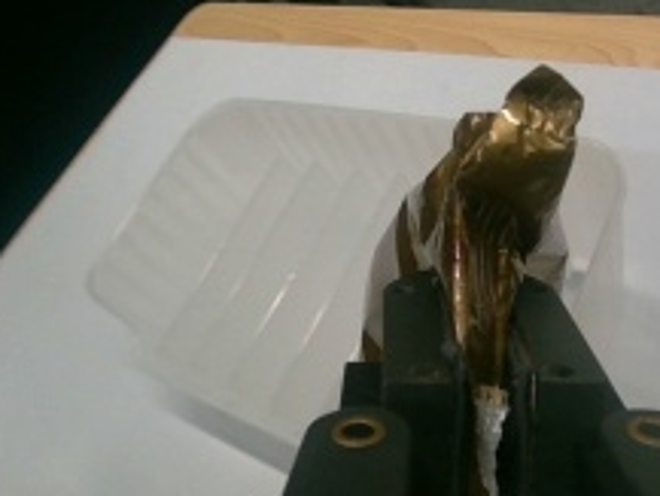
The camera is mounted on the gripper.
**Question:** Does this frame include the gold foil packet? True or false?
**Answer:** true

